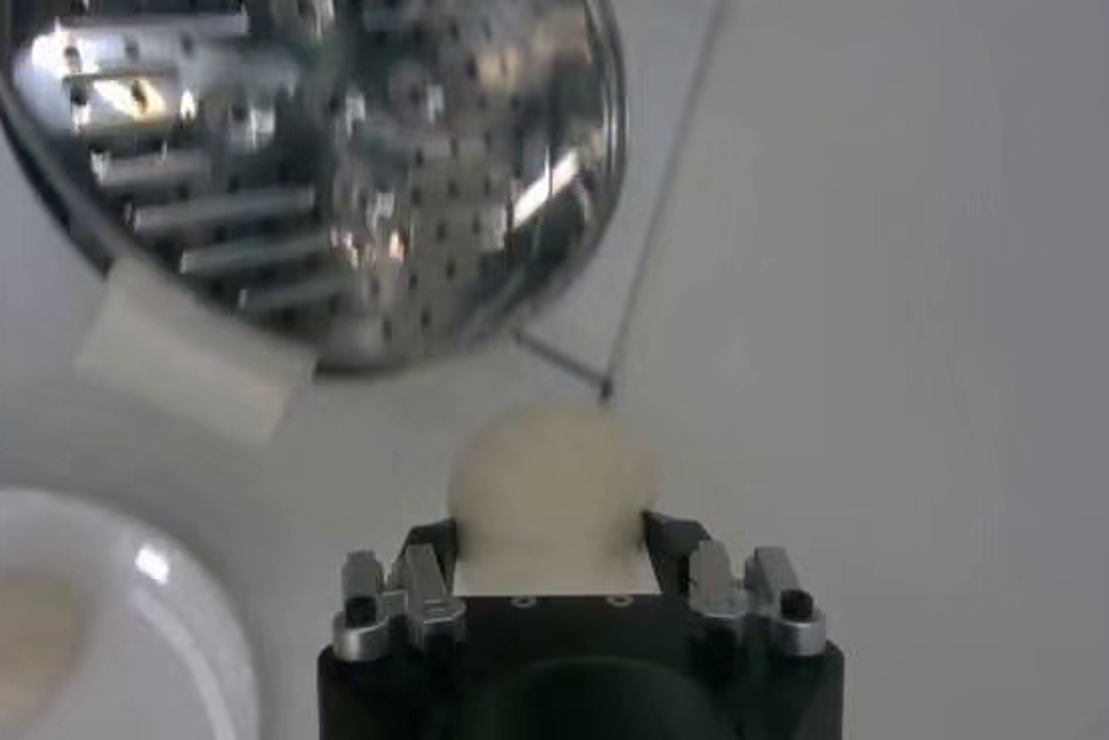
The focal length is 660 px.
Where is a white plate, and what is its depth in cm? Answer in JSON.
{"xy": [177, 646], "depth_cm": 41.5}
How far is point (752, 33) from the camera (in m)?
0.74
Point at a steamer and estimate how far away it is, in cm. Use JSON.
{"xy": [310, 173], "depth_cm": 35.0}
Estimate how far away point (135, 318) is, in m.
0.26
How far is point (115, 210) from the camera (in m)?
0.30
